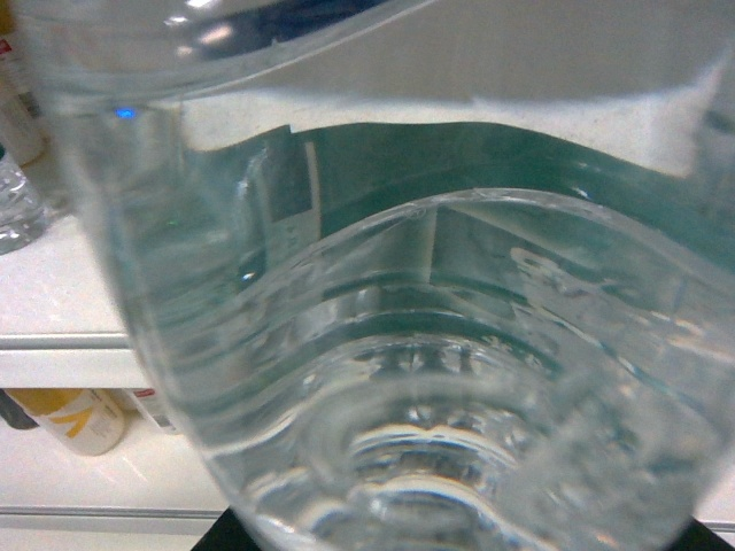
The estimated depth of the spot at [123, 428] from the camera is 0.562 metres.
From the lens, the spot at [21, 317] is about 0.297 metres away.
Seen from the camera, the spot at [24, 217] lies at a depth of 0.350 metres.
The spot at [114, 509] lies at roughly 0.502 metres from the camera.
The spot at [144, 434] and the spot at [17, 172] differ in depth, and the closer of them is the spot at [17, 172].
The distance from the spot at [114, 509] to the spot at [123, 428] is 0.095 metres.
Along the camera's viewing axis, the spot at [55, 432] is 0.498 metres out.
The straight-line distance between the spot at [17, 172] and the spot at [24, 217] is 0.034 metres.
